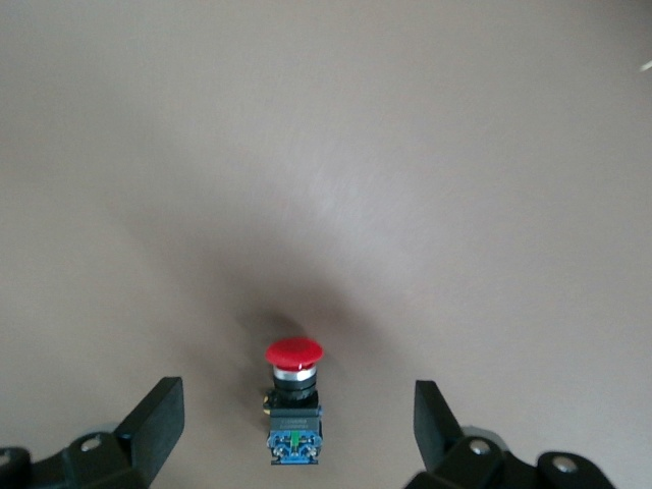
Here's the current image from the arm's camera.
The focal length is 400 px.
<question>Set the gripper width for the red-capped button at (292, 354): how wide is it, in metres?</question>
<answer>0.037 m</answer>
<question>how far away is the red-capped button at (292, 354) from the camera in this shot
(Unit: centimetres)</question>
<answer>25.4 cm</answer>
